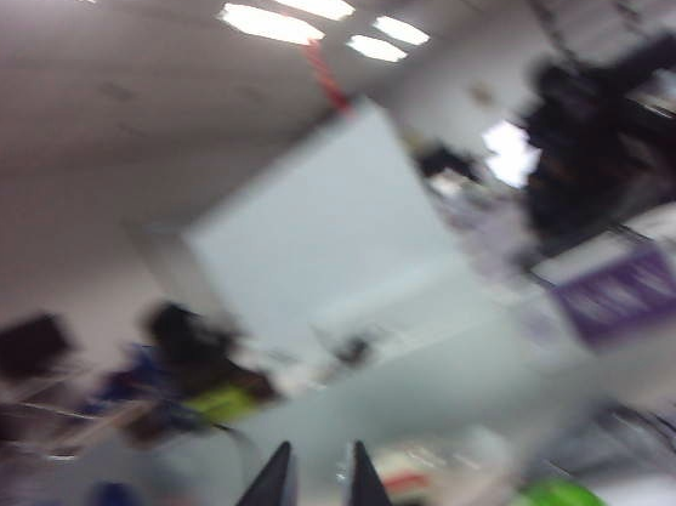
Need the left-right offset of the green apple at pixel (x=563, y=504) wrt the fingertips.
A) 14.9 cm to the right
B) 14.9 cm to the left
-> A
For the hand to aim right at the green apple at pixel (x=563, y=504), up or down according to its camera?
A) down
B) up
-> A
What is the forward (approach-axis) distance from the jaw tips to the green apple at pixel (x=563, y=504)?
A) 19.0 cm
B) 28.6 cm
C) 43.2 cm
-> A
